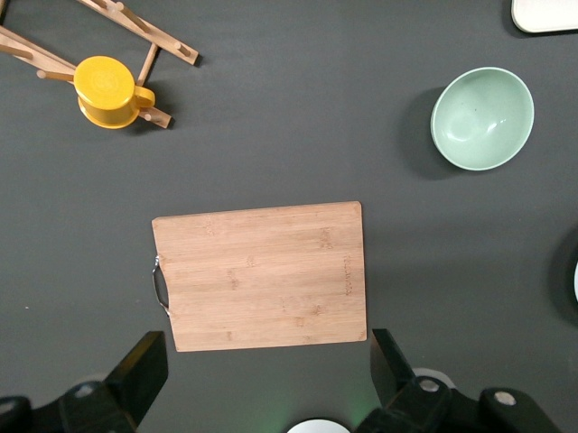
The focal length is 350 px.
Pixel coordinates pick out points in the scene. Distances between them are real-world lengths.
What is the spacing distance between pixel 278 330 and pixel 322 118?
0.352m

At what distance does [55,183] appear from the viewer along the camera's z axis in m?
0.555

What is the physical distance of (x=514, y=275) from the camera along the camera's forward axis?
56.9 centimetres

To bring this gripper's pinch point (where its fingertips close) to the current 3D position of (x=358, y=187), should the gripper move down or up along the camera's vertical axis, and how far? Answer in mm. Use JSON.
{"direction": "up", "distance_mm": 114}

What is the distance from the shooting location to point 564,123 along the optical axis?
51.4 cm

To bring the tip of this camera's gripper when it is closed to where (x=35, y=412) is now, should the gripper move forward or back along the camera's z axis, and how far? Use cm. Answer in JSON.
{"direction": "back", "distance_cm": 6.2}

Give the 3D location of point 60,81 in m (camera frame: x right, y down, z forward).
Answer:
(-0.346, -0.209, 0.520)

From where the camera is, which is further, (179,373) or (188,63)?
(179,373)

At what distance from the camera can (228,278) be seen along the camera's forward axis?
0.572 metres

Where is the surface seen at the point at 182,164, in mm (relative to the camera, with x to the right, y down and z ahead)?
(-169, -87, 543)

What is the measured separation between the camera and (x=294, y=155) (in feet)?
1.758

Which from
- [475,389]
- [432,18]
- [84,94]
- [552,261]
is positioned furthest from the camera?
[475,389]

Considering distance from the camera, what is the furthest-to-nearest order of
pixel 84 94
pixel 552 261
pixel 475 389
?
pixel 475 389
pixel 552 261
pixel 84 94

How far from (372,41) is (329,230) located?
28.3cm

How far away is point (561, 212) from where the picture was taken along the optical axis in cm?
54.4

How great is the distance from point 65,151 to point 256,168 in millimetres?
302

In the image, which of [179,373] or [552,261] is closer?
[552,261]

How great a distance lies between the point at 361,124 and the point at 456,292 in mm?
318

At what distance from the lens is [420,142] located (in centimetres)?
52.7

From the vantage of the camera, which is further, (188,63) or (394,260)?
(394,260)

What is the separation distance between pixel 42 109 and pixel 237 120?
0.299 meters

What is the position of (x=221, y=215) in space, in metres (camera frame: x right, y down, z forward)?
(-0.110, -0.008, 0.548)

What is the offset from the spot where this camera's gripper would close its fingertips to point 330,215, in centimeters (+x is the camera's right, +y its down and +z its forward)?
(7.1, -7.0, 37.8)

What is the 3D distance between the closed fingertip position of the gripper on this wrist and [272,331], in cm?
44.6

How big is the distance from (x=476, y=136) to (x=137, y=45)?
0.512 metres

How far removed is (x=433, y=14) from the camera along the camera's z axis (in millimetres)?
487

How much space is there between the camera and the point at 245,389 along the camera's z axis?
0.629 m
